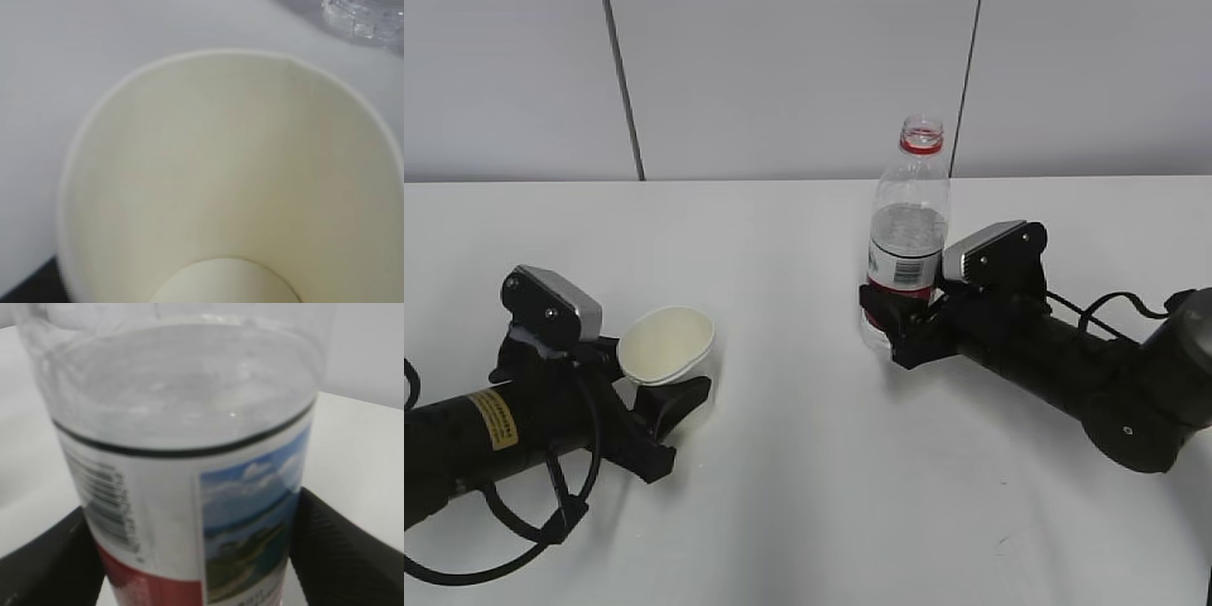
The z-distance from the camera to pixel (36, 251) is 6.6 inches.
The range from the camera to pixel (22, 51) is 9.3 inches.
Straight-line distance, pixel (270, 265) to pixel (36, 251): 3.1 inches.
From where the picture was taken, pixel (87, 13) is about 10.3 inches away.
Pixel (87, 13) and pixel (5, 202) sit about 5.0 inches from each other.
